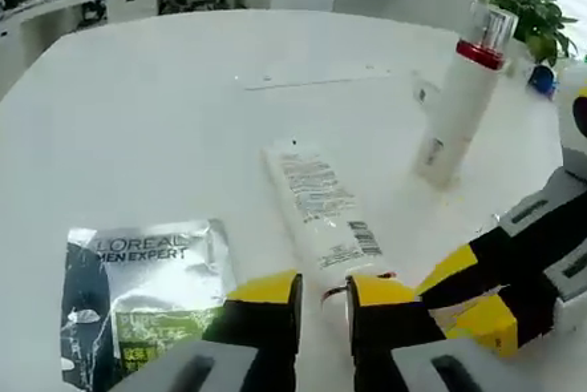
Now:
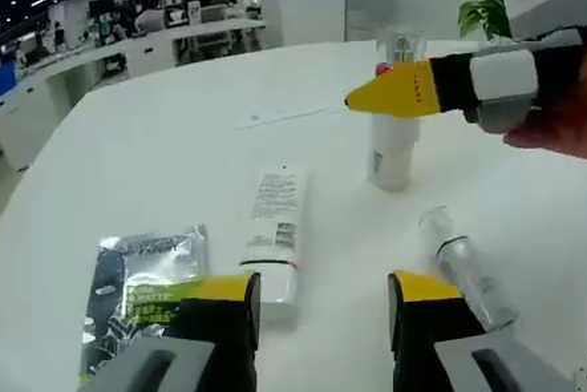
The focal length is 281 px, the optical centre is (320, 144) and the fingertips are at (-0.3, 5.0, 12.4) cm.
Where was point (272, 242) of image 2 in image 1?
[359, 250]
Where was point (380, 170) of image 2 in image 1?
[435, 161]
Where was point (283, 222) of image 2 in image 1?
[353, 221]
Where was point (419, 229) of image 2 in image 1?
[473, 232]
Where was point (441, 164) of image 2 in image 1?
[490, 158]
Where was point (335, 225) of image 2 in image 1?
[388, 224]
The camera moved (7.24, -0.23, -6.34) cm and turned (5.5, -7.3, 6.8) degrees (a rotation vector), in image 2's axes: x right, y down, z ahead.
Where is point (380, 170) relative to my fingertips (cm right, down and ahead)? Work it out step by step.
Same point in image 1: (435, 161)
Lens distortion: small
Without the rotation = (435, 161) rotated by (-5.5, 7.3, -6.8) degrees = (484, 173)
Disparity in x = 484 - 380 = 104 px
Pixels from centre = 484 - 320 = 164 px
Depth = (focal length * move right - pixels from centre * move ahead) / disparity = (281 * 7.24 - 164 * (-6.34)) / 104 = (2034.44 - (-1039.76)) / 104 = 3074.2 / 104 = 29.6 cm
Right of the camera = (x - centre x) * depth / focal length = (380 - 320) * 29.6 / 281 = 6.3 cm
Down from the camera = (y - centre y) * depth / focal length = (170 - 144) * 29.6 / 281 = 2.7 cm
Offset = (right, down, depth) - fingertips = (6.3, 2.7, 29.6) - (-0.3, 5.0, 12.4) = (6.6, -2.3, 17.2) cm
Between the fingers? no
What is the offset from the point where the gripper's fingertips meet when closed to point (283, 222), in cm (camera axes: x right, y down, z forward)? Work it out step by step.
Same point in image 1: (353, 221)
Lens distortion: small
Without the rotation = (353, 221) rotated by (-5.5, 7.3, -6.8) degrees = (403, 246)
Disparity in x = 403 - 283 = 120 px
Pixels from centre = 403 - 320 = 83 px
Depth = (focal length * move right - pixels from centre * move ahead) / disparity = (281 * 7.24 - 83 * (-6.34)) / 120 = (2034.44 - (-526.22)) / 120 = 2560.66 / 120 = 21.3 cm
Right of the camera ~ -2.9 cm
Down from the camera ~ 6.1 cm
Offset = (right, down, depth) - fingertips = (-2.9, 6.1, 21.3) - (-0.3, 5.0, 12.4) = (-2.6, 1.1, 8.9) cm
Between the fingers? no
